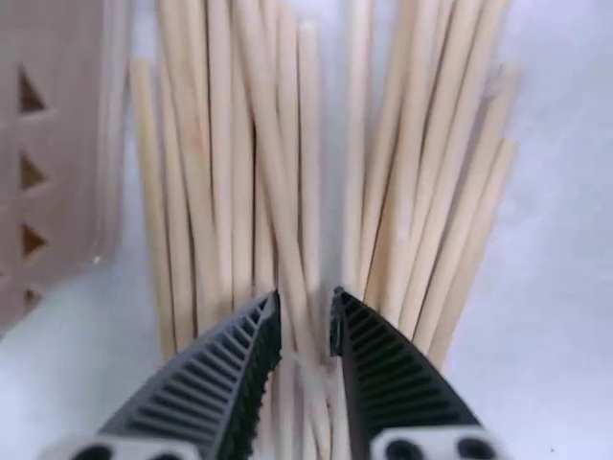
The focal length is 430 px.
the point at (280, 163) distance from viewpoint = 117 millimetres
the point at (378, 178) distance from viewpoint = 121 millimetres
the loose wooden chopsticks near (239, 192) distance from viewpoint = 121 millimetres
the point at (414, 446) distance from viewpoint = 76 millimetres
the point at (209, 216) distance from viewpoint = 124 millimetres
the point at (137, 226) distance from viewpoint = 132 millimetres
